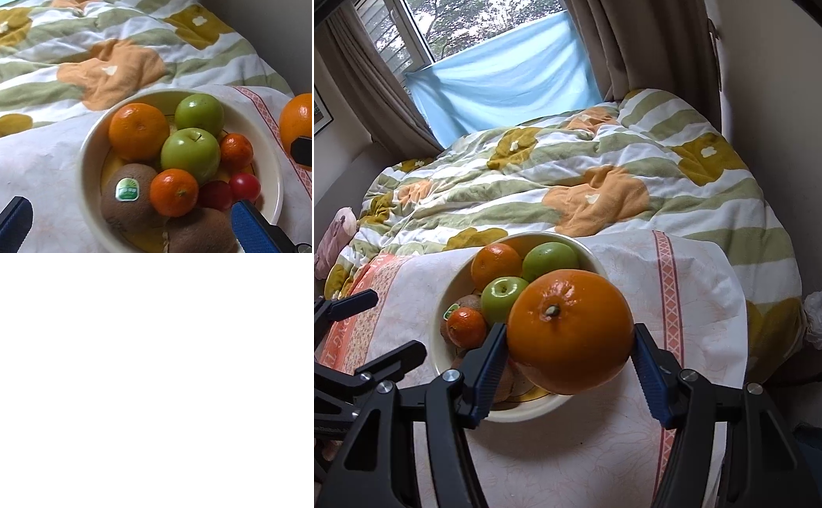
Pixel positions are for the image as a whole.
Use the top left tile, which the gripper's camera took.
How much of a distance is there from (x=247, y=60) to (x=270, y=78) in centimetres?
7.9

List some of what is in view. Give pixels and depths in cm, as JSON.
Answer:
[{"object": "cream bowl", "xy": [275, 174], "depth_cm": 21.2}]

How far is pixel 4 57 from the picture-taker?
0.601 m

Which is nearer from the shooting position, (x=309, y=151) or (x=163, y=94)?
(x=309, y=151)

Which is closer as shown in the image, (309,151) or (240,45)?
(309,151)

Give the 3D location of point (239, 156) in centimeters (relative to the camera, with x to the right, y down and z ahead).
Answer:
(8.1, 2.9, 21.6)

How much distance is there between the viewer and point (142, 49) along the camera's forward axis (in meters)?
0.620

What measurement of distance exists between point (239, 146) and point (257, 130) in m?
0.039

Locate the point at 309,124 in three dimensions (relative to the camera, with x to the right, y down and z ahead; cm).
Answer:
(10.6, -0.2, 13.7)

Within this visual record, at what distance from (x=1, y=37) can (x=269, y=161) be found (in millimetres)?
840

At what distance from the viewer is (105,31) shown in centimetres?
66.6

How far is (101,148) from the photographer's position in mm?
229

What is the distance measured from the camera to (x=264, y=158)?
9.04 inches

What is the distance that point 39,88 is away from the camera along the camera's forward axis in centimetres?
52.4

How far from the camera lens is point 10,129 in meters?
0.458

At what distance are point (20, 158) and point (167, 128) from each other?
0.169 metres

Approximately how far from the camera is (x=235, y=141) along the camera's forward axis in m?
0.224

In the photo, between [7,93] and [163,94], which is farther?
[7,93]
